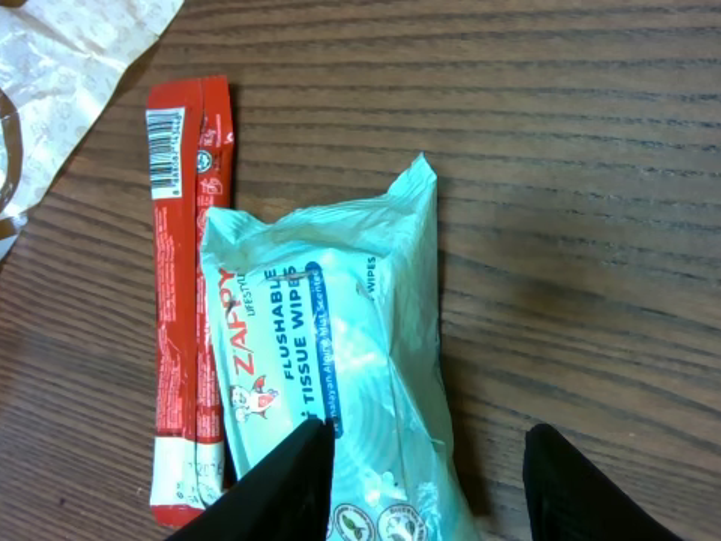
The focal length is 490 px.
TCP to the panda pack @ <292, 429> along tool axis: Not in frame.
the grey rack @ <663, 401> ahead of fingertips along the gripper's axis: Not visible.
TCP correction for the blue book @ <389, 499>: Not found.
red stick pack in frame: Yes.
